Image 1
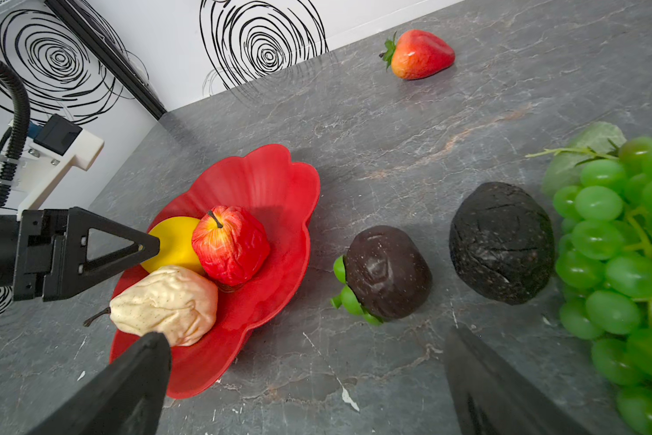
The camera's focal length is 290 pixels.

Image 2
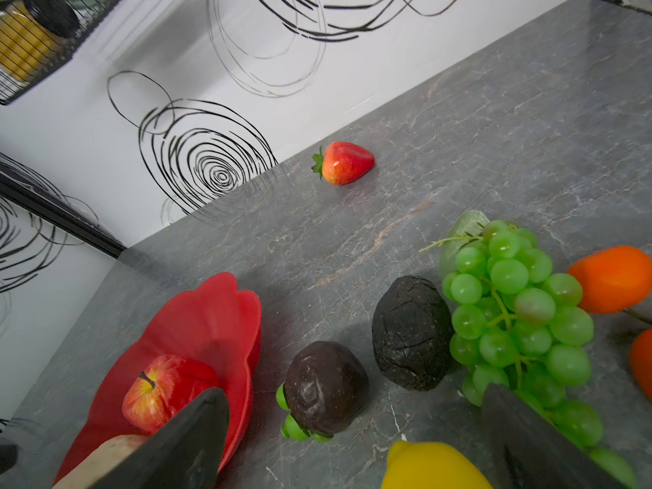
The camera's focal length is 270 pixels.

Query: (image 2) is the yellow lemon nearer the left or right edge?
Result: right
